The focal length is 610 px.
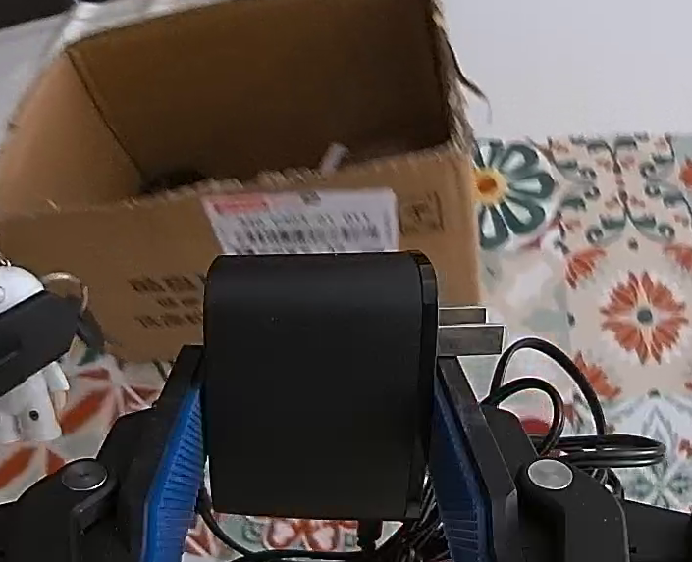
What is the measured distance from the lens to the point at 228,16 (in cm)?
31.8

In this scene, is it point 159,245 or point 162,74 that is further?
point 162,74

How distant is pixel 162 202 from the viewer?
0.23 metres

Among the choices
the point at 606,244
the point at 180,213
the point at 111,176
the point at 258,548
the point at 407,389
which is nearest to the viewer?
the point at 407,389

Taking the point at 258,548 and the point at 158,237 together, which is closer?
the point at 158,237

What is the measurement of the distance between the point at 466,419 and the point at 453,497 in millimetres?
13

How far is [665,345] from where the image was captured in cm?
31.0

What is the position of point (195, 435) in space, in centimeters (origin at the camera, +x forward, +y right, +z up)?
(10.3, -2.6, -2.8)

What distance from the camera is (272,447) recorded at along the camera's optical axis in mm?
112

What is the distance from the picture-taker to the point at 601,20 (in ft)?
1.52

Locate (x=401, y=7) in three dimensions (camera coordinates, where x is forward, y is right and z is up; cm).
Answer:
(30.9, 3.2, 15.0)

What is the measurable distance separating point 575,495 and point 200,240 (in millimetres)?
207

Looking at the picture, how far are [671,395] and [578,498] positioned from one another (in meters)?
0.27

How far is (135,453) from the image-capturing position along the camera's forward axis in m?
0.09

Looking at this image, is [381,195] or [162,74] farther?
[162,74]

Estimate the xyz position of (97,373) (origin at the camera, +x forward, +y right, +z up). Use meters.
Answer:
(0.381, -0.165, -0.065)

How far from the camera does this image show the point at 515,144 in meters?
0.41

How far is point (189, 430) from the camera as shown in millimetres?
99

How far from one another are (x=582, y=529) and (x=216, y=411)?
0.227 feet

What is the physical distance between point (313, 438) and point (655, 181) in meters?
0.35

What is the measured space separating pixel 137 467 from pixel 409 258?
6.0 cm

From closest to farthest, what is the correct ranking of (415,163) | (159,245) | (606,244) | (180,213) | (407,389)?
(407,389), (415,163), (180,213), (159,245), (606,244)

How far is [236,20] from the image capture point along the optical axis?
32.0 centimetres
